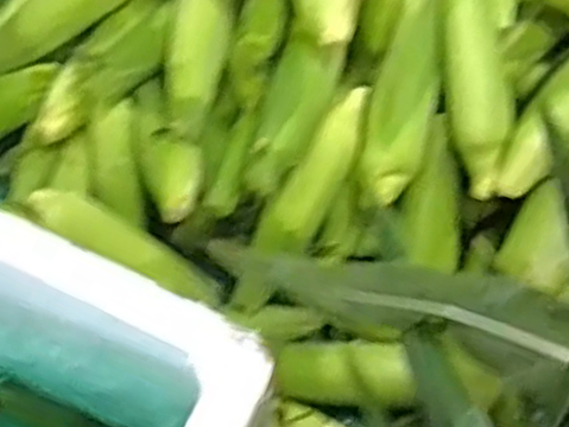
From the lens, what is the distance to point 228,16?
861 millimetres

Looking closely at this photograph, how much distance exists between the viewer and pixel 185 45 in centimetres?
85.8

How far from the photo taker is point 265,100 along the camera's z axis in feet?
2.684

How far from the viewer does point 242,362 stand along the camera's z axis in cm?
52.2

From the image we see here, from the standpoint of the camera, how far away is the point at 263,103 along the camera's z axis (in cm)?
82.0

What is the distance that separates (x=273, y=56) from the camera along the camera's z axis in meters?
0.823

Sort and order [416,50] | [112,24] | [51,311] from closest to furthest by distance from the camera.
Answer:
[51,311]
[416,50]
[112,24]

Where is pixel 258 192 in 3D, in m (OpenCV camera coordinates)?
(-0.025, -0.019, 0.800)

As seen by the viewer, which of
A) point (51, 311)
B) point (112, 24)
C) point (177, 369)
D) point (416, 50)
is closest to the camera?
point (177, 369)

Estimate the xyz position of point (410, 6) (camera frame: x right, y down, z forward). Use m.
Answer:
(0.120, -0.200, 0.844)

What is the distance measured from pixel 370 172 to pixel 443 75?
116 mm

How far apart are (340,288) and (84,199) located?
19.40 inches

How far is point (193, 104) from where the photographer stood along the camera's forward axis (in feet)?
2.803

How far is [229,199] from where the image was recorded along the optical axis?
0.816 metres

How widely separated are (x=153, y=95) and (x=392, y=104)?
0.827 ft

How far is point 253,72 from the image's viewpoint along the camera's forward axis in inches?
32.79

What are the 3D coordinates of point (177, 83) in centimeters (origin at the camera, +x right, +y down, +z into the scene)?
(-10.8, -13.0, 85.8)

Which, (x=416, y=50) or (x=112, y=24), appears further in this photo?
(x=112, y=24)

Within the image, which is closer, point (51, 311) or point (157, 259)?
point (51, 311)

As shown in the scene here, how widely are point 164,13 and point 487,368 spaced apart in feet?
1.989

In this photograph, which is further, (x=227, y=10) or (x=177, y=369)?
(x=227, y=10)

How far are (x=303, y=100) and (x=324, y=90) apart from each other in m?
0.029

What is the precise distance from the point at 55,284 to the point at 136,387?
0.349ft
